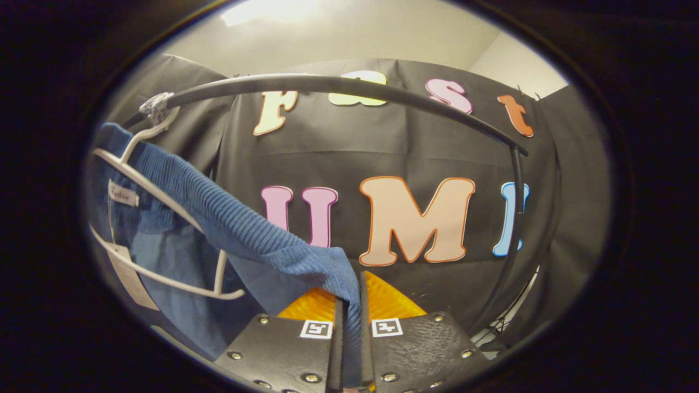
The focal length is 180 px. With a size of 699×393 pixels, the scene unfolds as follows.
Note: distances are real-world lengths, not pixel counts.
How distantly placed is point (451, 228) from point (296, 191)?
1.640 feet

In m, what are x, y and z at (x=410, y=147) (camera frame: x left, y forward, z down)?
(-0.183, 0.490, -0.188)

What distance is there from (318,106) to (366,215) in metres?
0.495

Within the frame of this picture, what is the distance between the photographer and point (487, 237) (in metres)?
0.426

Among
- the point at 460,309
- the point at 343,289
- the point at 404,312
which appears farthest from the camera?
the point at 460,309

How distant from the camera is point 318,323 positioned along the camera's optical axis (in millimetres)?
62

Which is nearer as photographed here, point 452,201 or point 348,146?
point 452,201

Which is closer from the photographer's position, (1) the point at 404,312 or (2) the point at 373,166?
(1) the point at 404,312

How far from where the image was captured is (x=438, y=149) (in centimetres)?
47.7

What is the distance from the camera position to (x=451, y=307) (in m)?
0.415

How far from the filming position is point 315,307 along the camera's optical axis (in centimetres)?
8.3

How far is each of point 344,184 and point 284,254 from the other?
41.7 centimetres

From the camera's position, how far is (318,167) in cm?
53.6

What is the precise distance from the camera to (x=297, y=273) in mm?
104

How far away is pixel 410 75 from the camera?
54.2 cm

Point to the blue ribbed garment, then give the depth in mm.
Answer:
[240,229], 98 mm

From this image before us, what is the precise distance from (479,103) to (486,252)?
67.4 cm

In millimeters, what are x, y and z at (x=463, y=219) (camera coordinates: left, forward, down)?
(-338, 439, 62)

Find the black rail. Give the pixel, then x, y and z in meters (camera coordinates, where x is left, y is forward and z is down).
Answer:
(338, 85), at (0.010, 0.107, -0.102)

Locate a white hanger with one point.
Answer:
(166,196)
